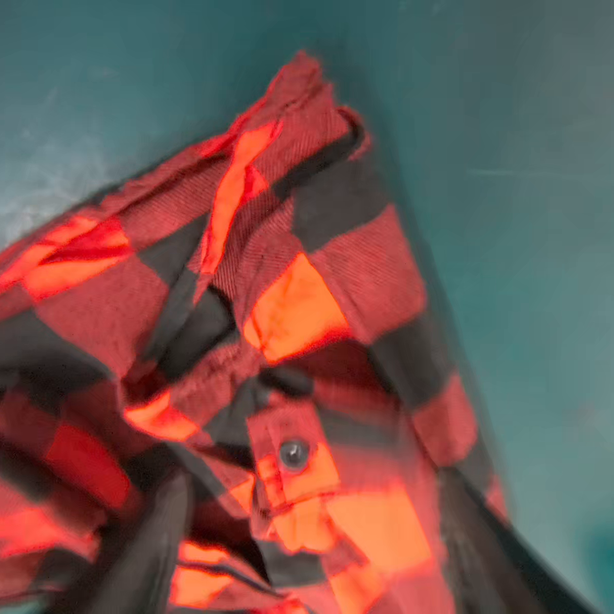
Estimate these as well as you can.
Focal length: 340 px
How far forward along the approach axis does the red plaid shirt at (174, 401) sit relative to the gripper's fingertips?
3.4 cm forward.

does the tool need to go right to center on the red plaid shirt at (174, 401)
no

